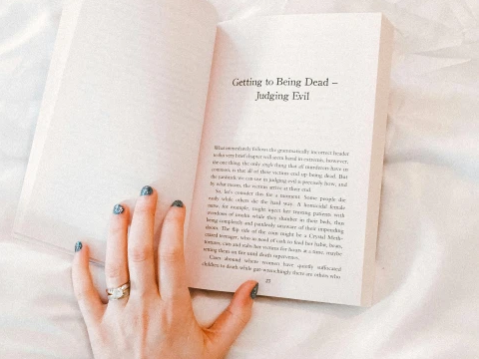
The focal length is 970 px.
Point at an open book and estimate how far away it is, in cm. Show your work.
Location: (214, 135)
Opposite edges: (49, 75), (378, 194)
Size in pixels = √((378 - 49)² + (194 - 75)²) = 350 px
Real size ≈ 26.4 cm
Depth = focal length · real size / size in pixels = 970 · 26.4 / 350 = 73.2 cm
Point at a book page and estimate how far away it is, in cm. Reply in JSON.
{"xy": [118, 106], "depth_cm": 72.6}
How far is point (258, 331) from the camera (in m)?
0.72
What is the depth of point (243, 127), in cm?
74.7
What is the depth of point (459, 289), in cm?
70.5
